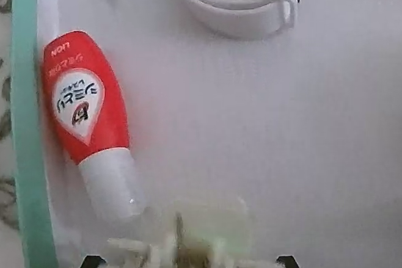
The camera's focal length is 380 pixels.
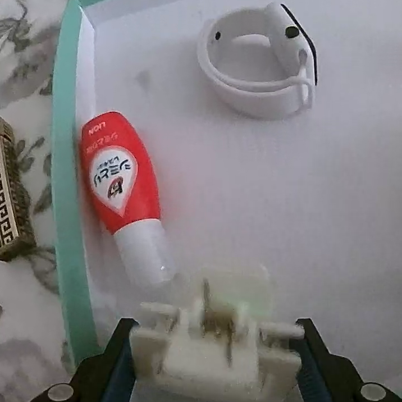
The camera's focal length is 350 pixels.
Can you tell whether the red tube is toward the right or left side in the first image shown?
left

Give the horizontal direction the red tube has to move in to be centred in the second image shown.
right

